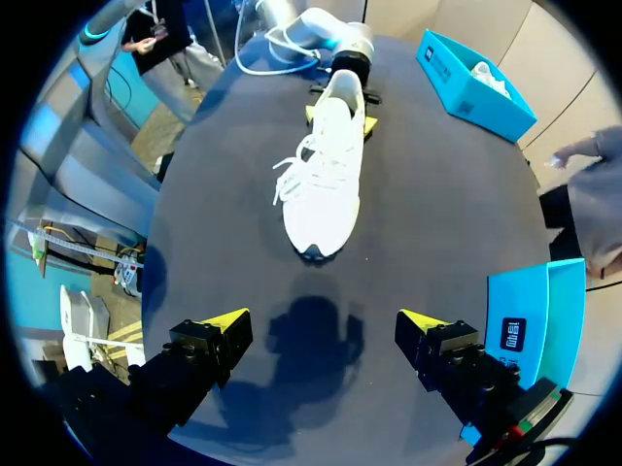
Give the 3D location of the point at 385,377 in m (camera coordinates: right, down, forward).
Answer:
(0.091, 0.208, 0.246)

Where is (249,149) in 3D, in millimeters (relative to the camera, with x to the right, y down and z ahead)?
(-139, -164, 333)

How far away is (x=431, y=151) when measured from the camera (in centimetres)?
34.5

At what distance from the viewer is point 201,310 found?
262 millimetres

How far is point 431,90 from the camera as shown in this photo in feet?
1.341

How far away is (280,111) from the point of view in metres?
0.360

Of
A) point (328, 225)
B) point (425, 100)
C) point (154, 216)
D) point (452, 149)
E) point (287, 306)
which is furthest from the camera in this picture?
point (425, 100)

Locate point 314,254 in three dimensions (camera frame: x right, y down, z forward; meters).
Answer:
(-0.013, 0.020, 0.253)

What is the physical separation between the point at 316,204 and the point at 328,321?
159 millimetres

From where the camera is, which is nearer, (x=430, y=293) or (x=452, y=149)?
(x=430, y=293)

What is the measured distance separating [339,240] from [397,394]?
26.3 centimetres

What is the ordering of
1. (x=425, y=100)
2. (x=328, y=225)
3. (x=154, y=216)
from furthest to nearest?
(x=425, y=100), (x=154, y=216), (x=328, y=225)

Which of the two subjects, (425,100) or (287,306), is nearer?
(287,306)

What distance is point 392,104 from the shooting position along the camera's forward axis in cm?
37.7

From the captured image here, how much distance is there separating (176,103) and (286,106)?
1028 millimetres

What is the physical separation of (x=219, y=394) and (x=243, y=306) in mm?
172

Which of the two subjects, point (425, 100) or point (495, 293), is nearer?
point (495, 293)

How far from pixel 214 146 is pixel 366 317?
415 mm

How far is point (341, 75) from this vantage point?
24.1 cm

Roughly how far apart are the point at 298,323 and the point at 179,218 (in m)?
0.273

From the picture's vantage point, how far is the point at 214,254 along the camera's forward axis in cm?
28.5

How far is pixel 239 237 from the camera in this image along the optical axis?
0.293 m

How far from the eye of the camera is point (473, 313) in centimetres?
27.0
